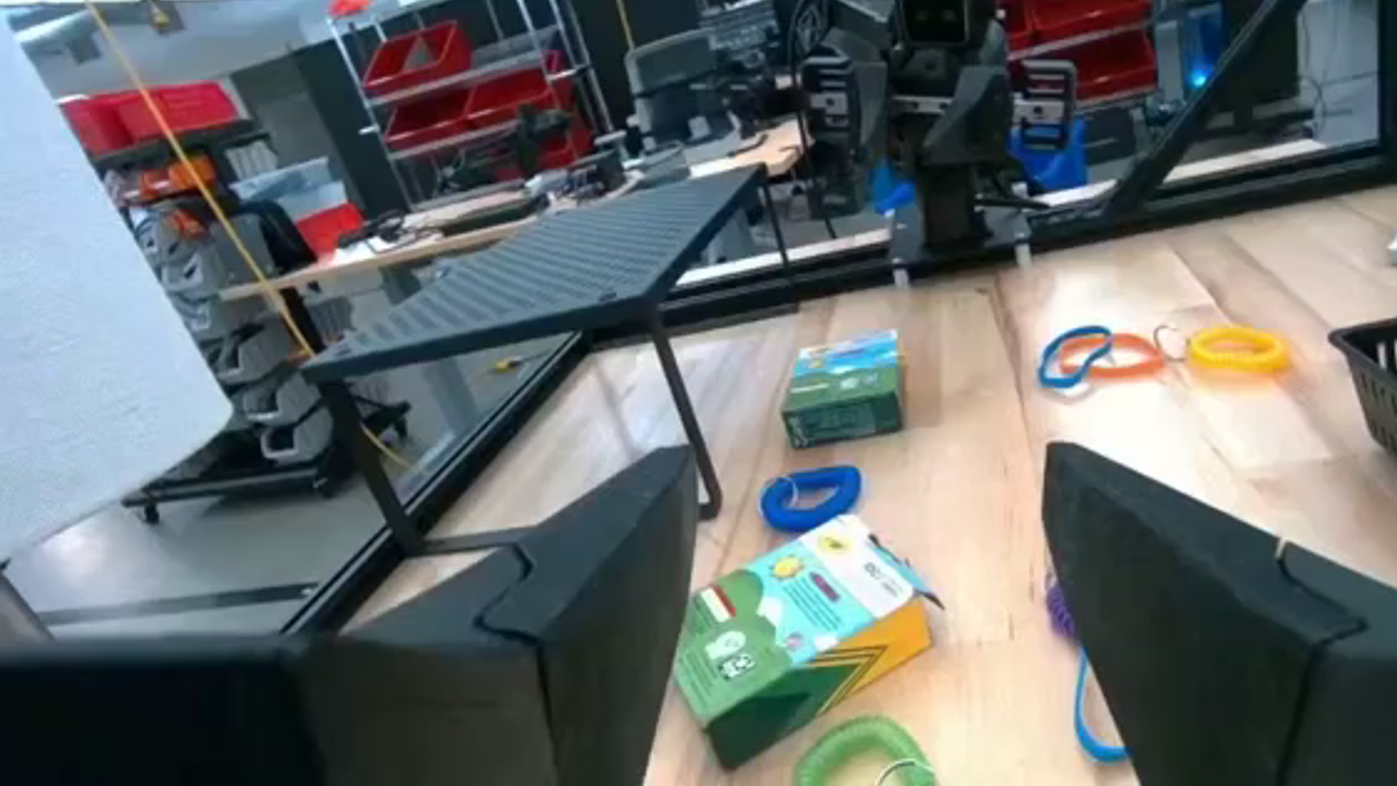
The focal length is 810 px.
Operator: Let's figure out how wide the box located at (809, 623) is.
[A] 10.0 cm [B] 5.3 cm
Robot: [A] 10.0 cm
